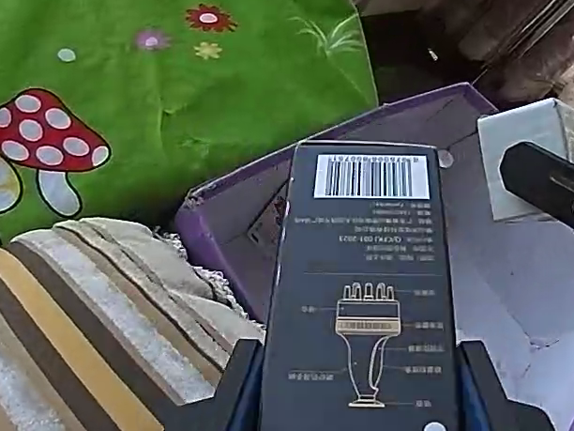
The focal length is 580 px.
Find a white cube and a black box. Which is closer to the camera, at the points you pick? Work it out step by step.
White cube: at (547, 124), depth ≈ 19.6 cm
Black box: at (359, 412), depth ≈ 10.3 cm
Comparison: 10.3 < 19.6
Closer: black box
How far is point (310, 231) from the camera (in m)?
0.127
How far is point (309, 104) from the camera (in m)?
0.369
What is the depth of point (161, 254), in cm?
21.6
